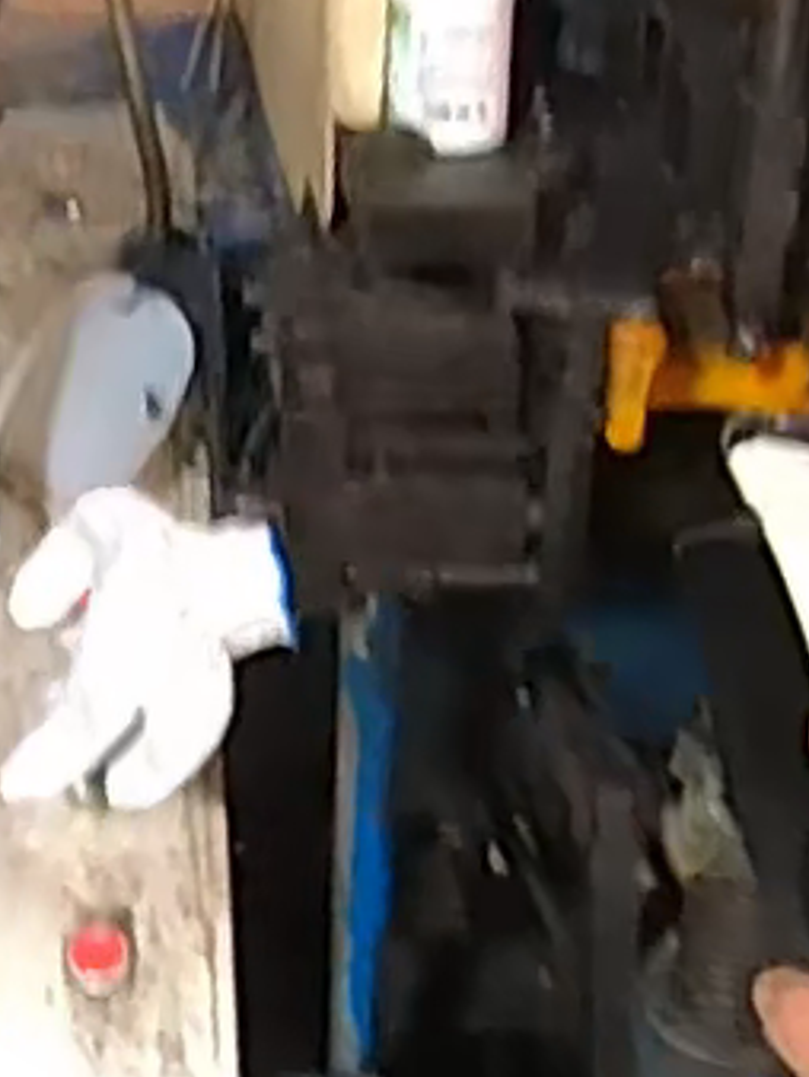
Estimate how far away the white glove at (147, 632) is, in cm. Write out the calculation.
Edges: (127, 488), (127, 813)
Physical size ≈ 13.6 cm
Size in pixels = 813 − 488 = 325 px
Focal length ≈ 1840 px
Depth = focal length × physical size ÷ size in pixels = 1840 × 13.6 ÷ 325 = 77.0 cm
